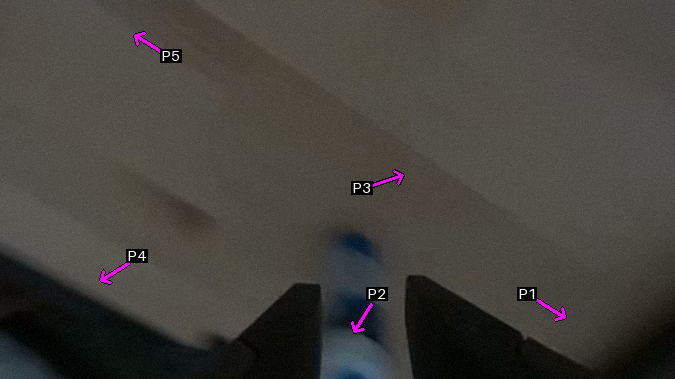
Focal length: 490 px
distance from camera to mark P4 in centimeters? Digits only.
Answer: 28.9
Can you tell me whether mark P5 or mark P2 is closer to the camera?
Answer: mark P2
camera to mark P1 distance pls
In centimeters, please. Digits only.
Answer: 29.4
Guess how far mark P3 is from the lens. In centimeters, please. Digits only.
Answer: 25.9
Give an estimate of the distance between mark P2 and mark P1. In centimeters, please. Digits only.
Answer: 16.0
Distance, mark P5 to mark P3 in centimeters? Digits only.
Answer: 14.9
